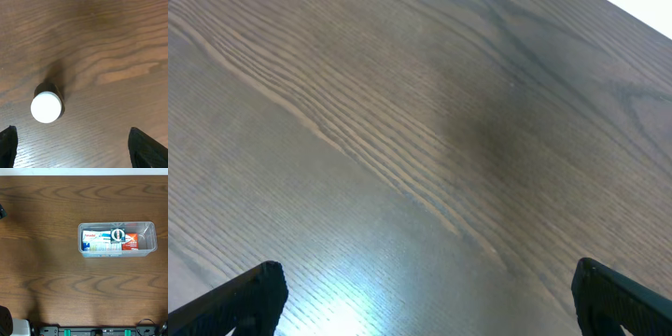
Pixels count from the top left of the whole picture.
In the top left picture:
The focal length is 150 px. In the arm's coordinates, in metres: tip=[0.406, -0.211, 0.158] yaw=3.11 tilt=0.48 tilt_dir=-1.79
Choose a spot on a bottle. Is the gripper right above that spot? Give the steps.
Bottle: at (46, 106)
Where the gripper would land: (63, 107)
Gap right in the image ≈ -0.021 m
Gap up in the image ≈ 0.014 m
Image right, in the arm's axes = (cos(yaw), sin(yaw)) = (cos(3.11), sin(3.11)) = (-1.000, 0.032)
Image up, in the arm's axes = (-sin(yaw), cos(yaw)) = (-0.032, -1.000)
Move = gap right × image right + gap up × image up = -0.021 × (-1.000, 0.032) + 0.014 × (-0.032, -1.000) = (0.021, -0.015) m
New position = tip + move = (0.406, -0.211) + (0.021, -0.015) = (0.427, -0.226) m
Length of the move = √(0.021² + (-0.015)²) = 0.026 m
Lined up (within 0.02 m)? 0.026 ≥ 0.02, so no
